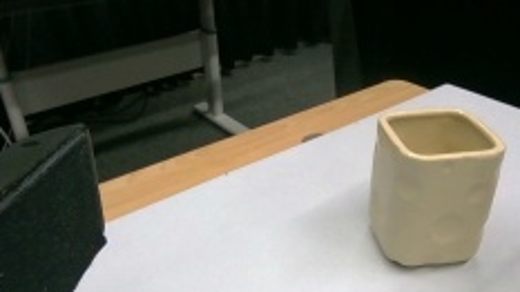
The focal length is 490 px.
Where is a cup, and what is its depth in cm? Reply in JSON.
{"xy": [436, 188], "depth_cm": 35.3}
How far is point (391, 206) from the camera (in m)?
0.375
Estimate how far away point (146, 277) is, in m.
0.395
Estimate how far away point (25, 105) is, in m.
1.662
